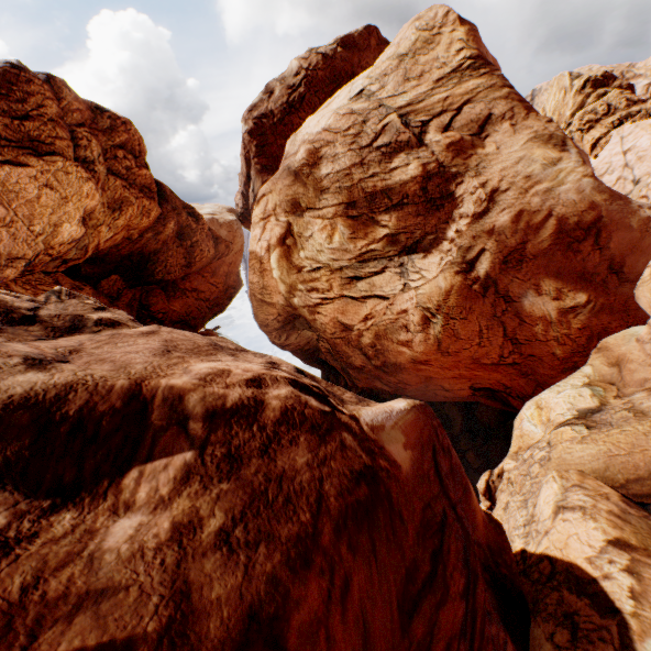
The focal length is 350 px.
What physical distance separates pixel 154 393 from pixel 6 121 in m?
28.2

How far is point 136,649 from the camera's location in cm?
295

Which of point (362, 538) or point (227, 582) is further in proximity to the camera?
point (362, 538)

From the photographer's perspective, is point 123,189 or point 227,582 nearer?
point 227,582

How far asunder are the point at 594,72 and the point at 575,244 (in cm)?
6691

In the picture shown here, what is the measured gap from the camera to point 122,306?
35.8m

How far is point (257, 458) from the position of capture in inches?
178

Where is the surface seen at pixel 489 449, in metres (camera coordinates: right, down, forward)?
(15.25, 11.50, 33.48)

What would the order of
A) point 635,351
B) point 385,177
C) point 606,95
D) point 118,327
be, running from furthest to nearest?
point 606,95 > point 385,177 > point 635,351 > point 118,327

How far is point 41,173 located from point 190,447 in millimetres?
26720

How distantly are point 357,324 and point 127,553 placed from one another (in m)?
20.1

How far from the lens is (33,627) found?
283cm

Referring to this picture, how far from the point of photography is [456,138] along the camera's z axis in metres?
22.3

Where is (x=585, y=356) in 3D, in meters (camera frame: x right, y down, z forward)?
(13.90, 1.66, 19.32)

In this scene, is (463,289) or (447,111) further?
(447,111)

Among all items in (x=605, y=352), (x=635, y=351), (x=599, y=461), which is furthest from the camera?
(x=605, y=352)

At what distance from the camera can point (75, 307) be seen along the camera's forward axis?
9929mm

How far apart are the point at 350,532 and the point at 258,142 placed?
158 feet

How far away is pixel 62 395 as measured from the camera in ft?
14.1

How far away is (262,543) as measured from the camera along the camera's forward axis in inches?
150

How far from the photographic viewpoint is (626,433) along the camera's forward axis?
1138 centimetres

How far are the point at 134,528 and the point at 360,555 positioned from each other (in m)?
2.61

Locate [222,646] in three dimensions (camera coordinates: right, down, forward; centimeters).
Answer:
(-92, 284, 315)
